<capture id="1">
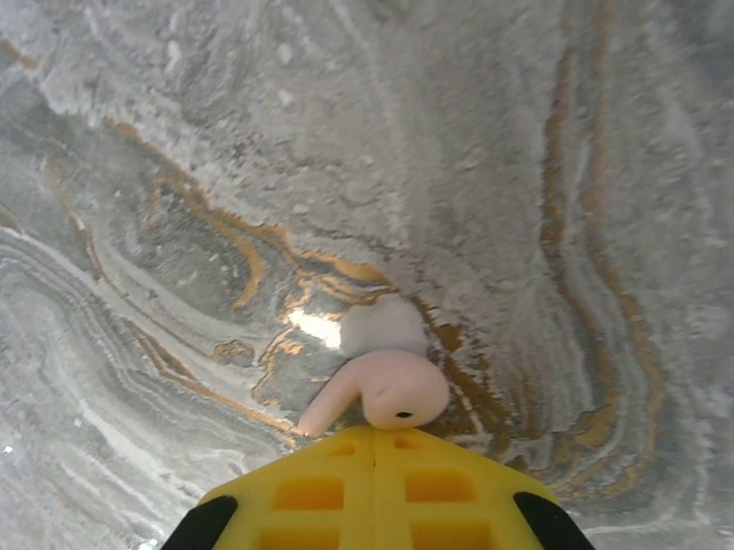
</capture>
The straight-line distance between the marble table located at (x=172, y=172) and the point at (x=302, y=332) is 1.6 inches.
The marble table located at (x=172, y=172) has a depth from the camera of 3.4 inches.
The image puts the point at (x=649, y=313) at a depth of 2.9 inches.
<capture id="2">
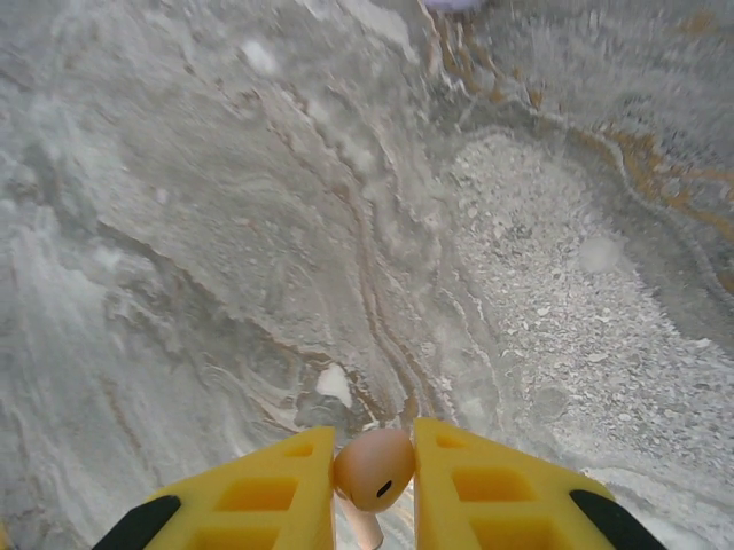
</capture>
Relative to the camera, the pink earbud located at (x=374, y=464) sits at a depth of 3.2 inches.
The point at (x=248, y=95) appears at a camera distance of 9.8 inches.
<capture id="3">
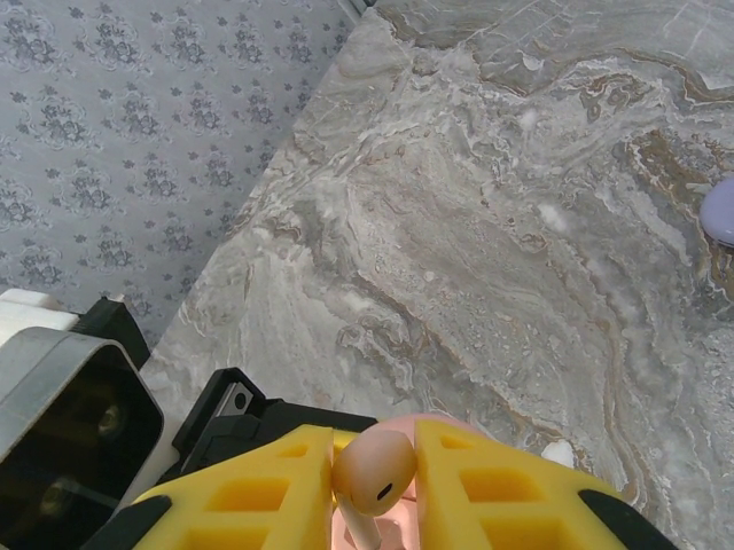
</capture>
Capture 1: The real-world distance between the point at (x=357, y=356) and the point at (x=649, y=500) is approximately 2.4 inches.
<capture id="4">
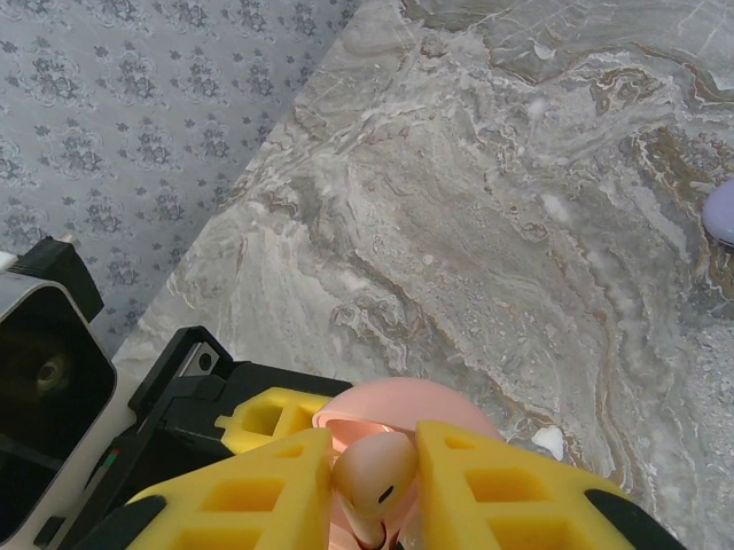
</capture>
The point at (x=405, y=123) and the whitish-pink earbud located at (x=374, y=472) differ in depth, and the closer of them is the whitish-pink earbud located at (x=374, y=472).
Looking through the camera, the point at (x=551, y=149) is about 15.2 inches away.
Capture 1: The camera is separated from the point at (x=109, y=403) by 4.4 inches.
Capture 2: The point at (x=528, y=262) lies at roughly 6.4 inches from the camera.
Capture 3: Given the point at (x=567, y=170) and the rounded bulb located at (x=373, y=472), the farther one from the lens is the point at (x=567, y=170).
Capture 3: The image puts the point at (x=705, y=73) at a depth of 13.1 inches.
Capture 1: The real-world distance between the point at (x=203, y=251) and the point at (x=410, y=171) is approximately 1.8 inches.
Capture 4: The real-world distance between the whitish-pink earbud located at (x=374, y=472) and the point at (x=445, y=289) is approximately 12.2 inches.
